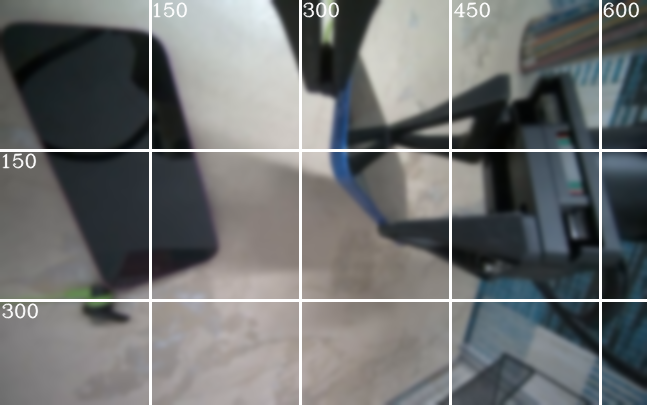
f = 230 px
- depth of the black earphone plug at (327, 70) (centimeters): 8.7
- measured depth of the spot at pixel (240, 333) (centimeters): 22.2
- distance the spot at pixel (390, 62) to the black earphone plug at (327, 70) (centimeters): 20.2
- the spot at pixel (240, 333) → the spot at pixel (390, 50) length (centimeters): 31.4
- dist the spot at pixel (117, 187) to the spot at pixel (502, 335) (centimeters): 74.4
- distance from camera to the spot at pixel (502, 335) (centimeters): 54.1
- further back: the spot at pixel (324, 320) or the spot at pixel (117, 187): spot at pixel (324, 320)
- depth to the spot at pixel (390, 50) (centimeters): 24.7
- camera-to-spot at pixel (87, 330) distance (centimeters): 15.9
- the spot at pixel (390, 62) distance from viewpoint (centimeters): 25.0
